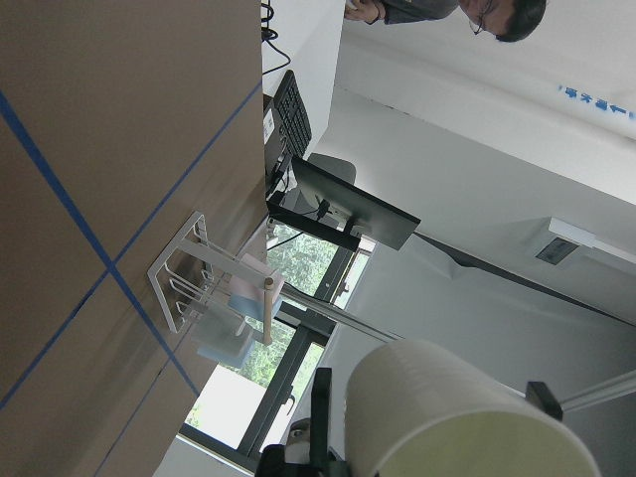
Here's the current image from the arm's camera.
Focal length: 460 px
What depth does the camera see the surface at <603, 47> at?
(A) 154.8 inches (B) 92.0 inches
(B) 92.0 inches
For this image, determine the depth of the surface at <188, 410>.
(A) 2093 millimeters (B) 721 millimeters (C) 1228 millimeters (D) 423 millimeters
(C) 1228 millimeters
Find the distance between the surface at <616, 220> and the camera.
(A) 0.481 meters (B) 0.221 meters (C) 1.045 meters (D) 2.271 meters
(D) 2.271 meters
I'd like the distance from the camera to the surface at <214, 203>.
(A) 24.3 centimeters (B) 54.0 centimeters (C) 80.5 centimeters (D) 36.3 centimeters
(C) 80.5 centimeters
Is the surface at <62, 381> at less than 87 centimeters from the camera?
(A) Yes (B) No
(A) Yes
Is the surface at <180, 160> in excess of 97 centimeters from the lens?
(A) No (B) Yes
(A) No
